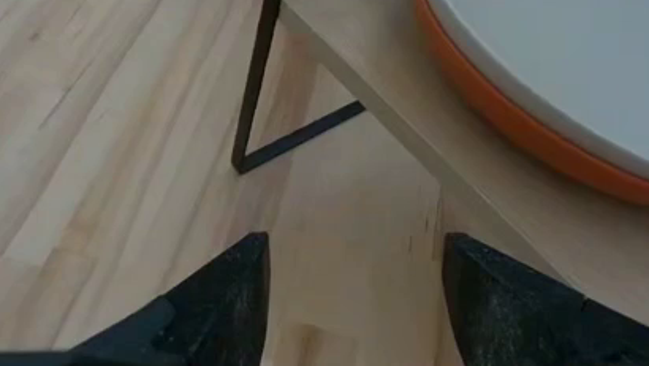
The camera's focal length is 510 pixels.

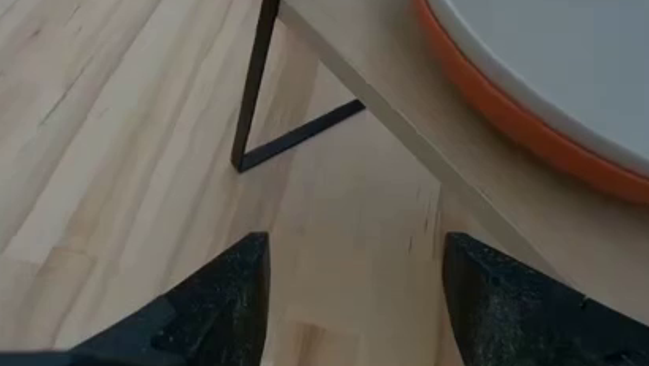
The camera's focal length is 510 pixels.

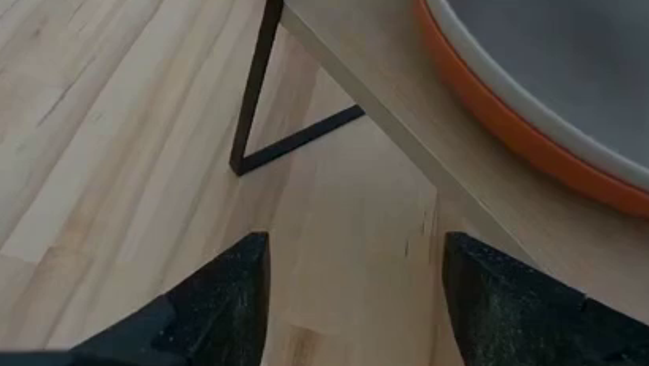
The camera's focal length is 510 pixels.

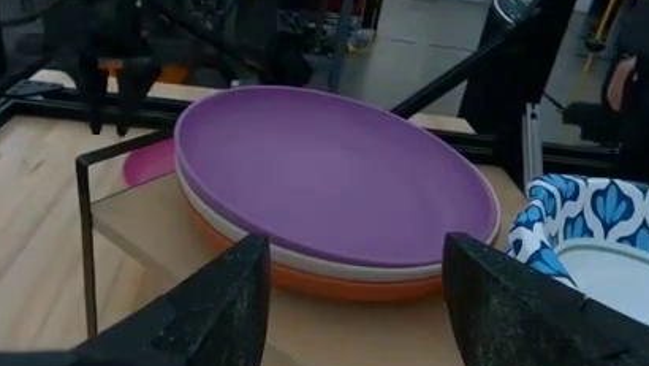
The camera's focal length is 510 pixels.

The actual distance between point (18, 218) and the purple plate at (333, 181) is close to 372 millimeters.
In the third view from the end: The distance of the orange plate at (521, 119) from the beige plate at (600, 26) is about 104 millimeters.
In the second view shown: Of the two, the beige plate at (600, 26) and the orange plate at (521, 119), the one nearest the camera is the orange plate.
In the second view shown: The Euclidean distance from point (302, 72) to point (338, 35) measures 201 millimeters.
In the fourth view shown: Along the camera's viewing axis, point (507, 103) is 802 millimeters out.
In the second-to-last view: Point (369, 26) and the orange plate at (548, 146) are 103 millimeters apart.
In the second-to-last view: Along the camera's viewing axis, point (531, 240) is 189 millimeters out.
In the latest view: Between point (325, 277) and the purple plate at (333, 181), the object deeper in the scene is the purple plate at (333, 181).
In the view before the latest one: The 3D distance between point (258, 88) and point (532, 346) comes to 228 millimeters.
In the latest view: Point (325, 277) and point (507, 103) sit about 651 millimeters from each other.
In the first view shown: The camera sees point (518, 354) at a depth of 76 millimeters.
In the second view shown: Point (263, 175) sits 356 millimeters from the camera.
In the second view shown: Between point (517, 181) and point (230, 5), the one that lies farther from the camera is point (230, 5).
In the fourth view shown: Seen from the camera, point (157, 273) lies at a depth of 288 millimeters.
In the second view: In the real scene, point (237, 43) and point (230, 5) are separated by 49 millimeters, point to point.
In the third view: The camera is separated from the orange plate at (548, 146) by 177 millimeters.
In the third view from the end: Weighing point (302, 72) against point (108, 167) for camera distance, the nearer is point (108, 167).
